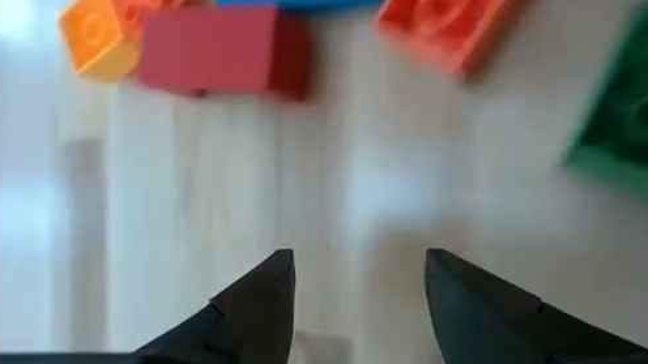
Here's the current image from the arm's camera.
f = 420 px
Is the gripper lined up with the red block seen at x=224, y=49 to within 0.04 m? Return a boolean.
False
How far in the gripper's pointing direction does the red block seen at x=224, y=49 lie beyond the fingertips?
2.4 in.
